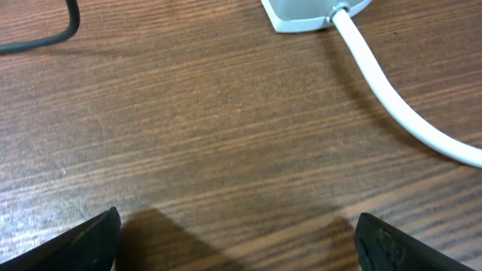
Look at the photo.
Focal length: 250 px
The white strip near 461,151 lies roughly 3.9 inches from the fingertips.
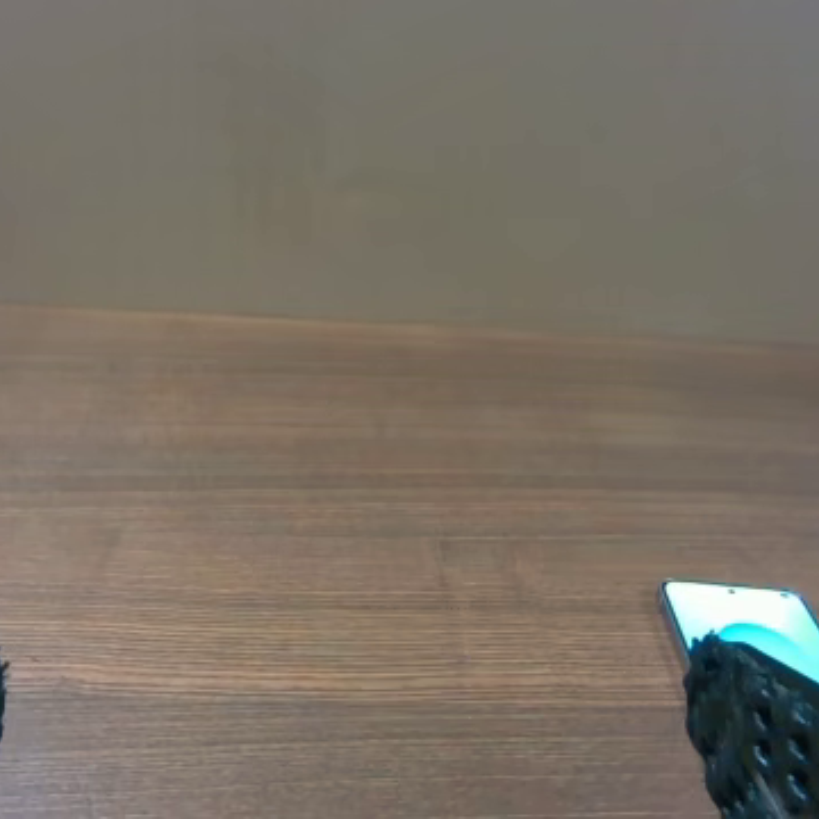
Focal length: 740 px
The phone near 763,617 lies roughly 12.3 inches from the fingertips.
